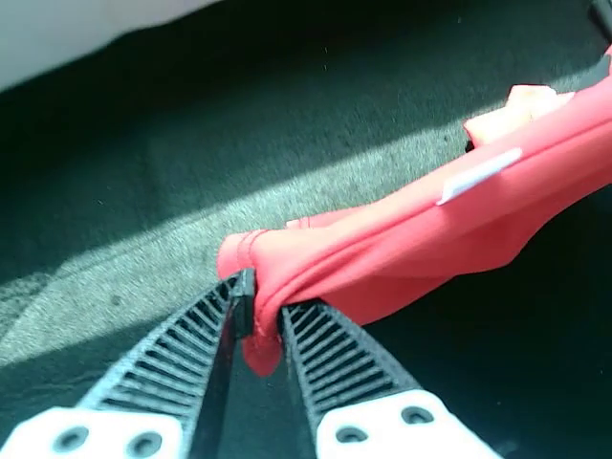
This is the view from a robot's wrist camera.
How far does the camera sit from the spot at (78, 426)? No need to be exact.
around 0.07 m
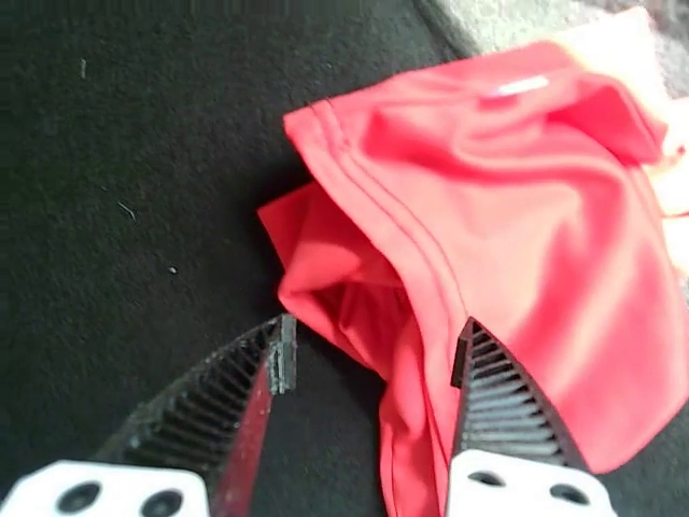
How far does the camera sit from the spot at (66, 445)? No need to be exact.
around 0.22 m
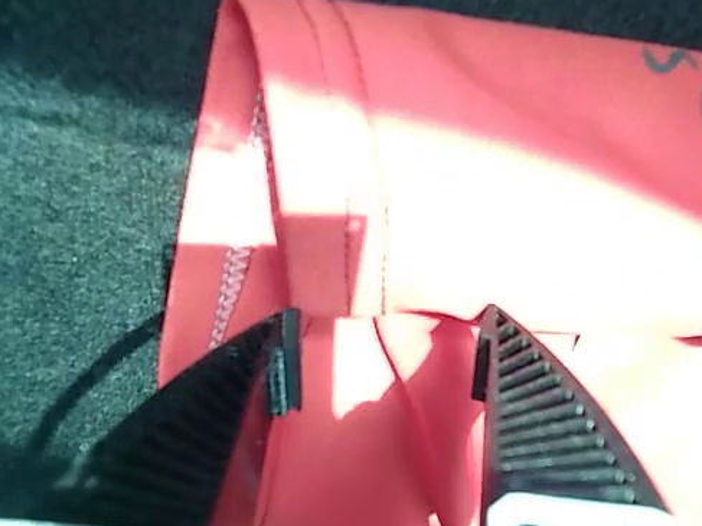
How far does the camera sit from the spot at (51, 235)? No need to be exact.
around 0.13 m
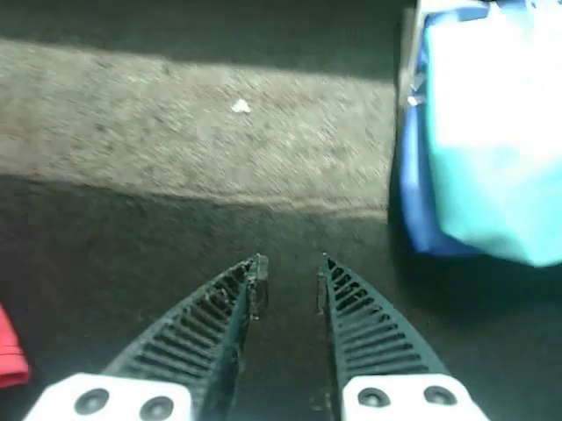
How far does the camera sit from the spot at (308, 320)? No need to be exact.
around 0.25 m
